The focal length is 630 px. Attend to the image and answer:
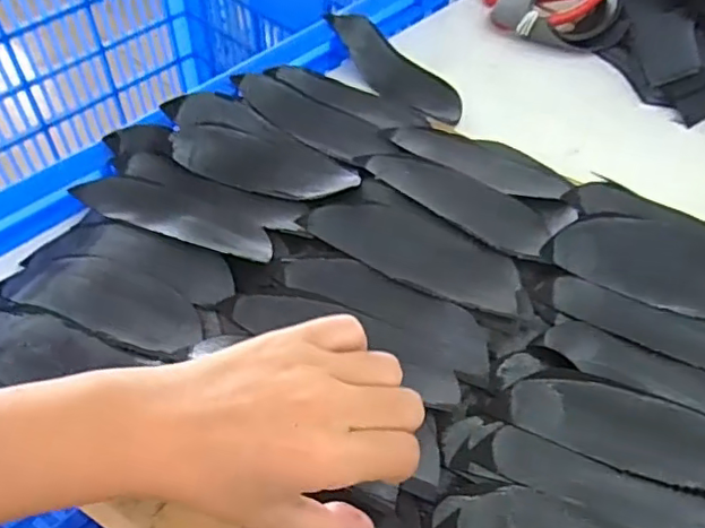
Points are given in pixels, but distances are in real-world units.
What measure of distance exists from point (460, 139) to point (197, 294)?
22.9cm

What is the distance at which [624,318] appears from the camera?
0.359 metres

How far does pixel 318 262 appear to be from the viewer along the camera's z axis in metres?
0.385

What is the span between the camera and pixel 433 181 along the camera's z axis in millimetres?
428

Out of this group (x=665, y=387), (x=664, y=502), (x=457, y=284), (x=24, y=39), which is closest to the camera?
(x=664, y=502)

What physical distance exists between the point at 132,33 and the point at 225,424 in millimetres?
830

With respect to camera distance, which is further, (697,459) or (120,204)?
(120,204)

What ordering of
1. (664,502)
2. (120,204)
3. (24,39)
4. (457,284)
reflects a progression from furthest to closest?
(24,39)
(120,204)
(457,284)
(664,502)

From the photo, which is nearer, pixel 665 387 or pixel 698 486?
pixel 698 486

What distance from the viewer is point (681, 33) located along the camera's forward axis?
1.762ft

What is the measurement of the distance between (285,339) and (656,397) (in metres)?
0.204

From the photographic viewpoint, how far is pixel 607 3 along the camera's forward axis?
576mm

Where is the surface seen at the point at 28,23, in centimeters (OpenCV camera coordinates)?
(-38.9, -28.3, 81.4)

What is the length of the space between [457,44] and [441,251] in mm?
257

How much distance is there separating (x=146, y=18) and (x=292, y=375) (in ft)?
2.724

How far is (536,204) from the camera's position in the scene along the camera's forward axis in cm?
41.1

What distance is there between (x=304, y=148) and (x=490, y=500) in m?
0.267

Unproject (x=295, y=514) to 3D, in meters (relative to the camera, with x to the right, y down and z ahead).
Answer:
(-0.023, 0.105, 0.251)

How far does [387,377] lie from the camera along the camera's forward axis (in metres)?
0.257

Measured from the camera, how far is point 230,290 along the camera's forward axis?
0.367 m

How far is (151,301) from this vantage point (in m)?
0.362

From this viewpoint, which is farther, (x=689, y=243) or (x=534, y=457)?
(x=689, y=243)

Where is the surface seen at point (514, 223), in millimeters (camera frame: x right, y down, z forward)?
(101, -23, 401)
